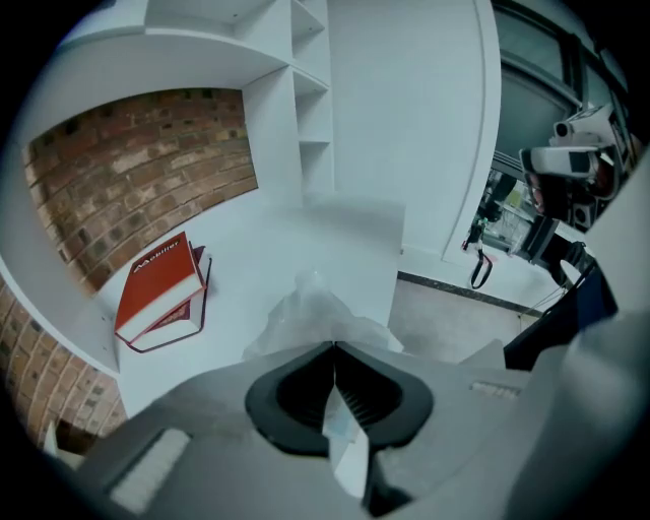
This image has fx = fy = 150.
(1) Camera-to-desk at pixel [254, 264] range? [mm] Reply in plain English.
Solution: The desk at pixel [254, 264] is at a depth of 312 millimetres.
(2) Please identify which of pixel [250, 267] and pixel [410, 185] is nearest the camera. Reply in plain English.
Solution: Looking at pixel [250, 267] and pixel [410, 185], the camera sits closer to pixel [250, 267].
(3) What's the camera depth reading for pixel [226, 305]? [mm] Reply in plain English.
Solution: The range from the camera to pixel [226, 305] is 232 millimetres.
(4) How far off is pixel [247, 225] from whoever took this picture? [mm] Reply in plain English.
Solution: Relative to the camera, pixel [247, 225] sits at a depth of 463 millimetres.
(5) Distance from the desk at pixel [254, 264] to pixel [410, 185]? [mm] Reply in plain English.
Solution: The Euclidean distance from pixel [410, 185] to the desk at pixel [254, 264] measures 968 millimetres.
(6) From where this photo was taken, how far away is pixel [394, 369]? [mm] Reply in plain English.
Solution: As far as I can tell, pixel [394, 369] is 65 millimetres from the camera.
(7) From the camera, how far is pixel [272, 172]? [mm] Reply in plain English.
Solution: Pixel [272, 172] appears at a camera distance of 505 millimetres.
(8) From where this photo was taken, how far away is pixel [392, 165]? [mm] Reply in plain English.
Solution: From the lens, pixel [392, 165] is about 793 millimetres away.
